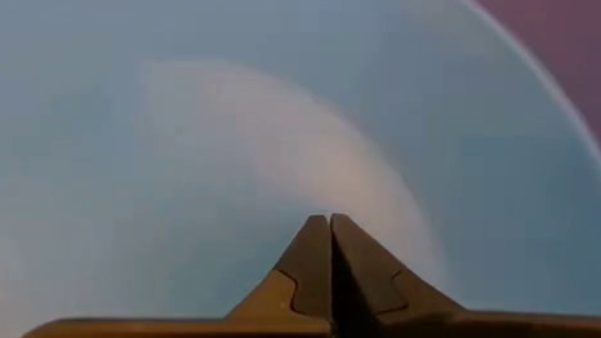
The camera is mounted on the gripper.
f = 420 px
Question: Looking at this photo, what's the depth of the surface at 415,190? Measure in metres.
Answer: 0.126 metres

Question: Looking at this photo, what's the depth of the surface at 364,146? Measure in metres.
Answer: 0.128 metres

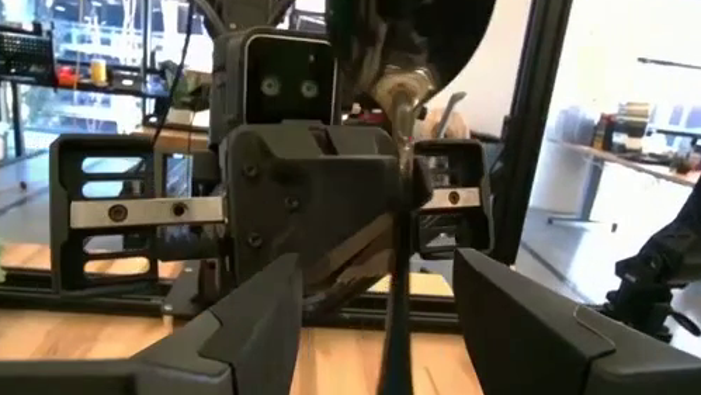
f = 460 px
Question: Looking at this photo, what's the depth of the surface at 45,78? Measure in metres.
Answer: 3.448 metres

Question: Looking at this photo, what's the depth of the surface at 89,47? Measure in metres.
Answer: 3.646 metres

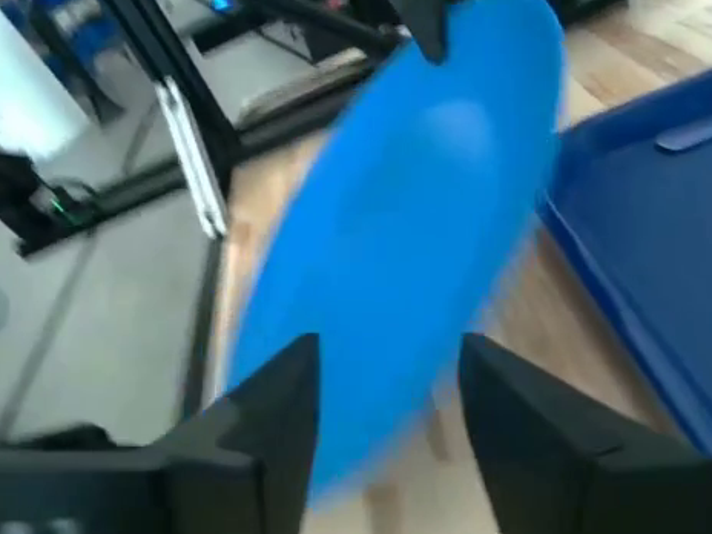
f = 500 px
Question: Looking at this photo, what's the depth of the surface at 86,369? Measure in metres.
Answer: 1.468 metres

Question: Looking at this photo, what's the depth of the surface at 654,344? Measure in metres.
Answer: 0.210 metres

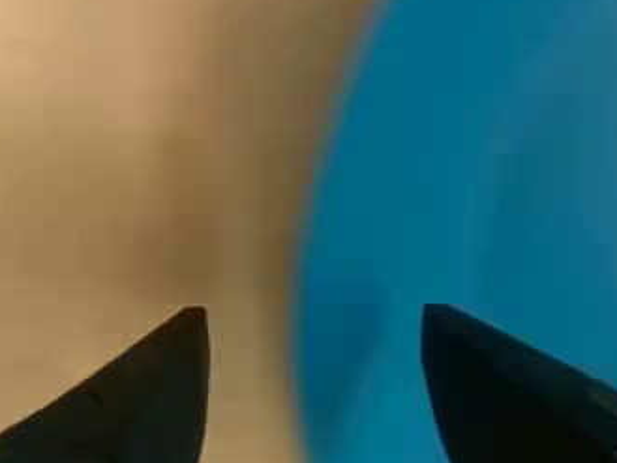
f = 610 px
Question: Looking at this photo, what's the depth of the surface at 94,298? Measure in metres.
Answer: 0.121 metres

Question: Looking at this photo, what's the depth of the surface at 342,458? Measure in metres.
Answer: 0.128 metres

